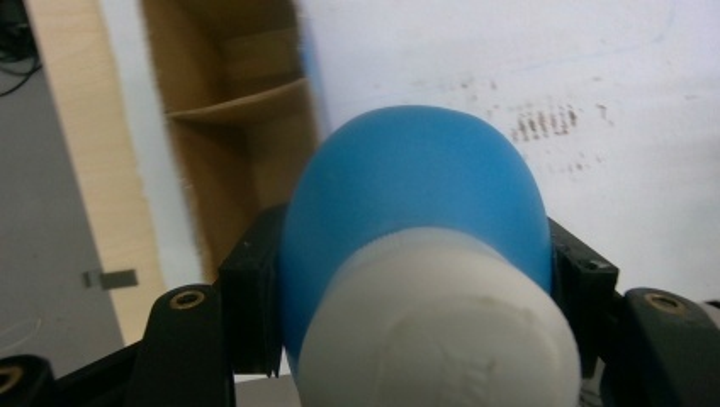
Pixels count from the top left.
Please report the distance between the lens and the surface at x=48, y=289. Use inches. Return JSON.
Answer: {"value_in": 44.4}
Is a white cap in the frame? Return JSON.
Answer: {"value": true}
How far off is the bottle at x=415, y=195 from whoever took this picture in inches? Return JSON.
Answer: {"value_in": 2.9}
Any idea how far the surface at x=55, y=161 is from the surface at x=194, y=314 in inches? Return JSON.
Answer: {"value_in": 53.1}
